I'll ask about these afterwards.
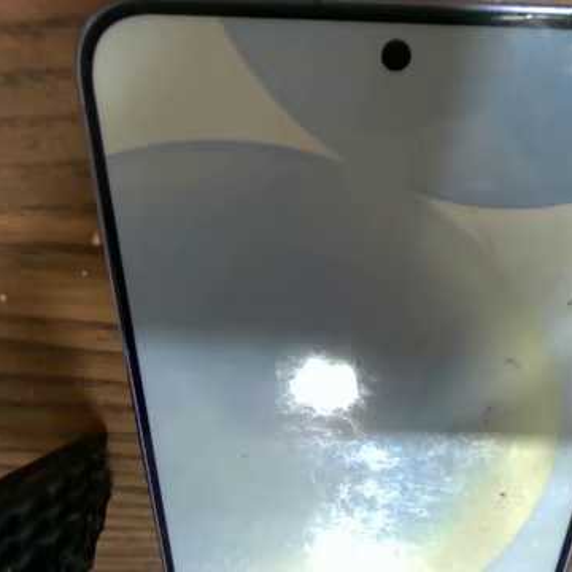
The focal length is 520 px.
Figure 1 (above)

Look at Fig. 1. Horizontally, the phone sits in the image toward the right.
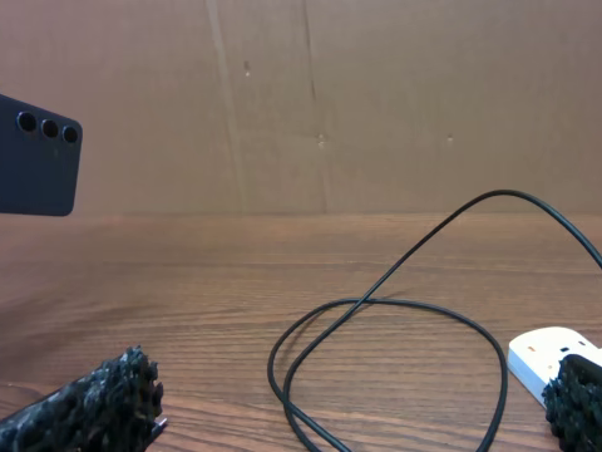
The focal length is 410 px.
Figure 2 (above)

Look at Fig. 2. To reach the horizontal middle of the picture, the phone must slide right.
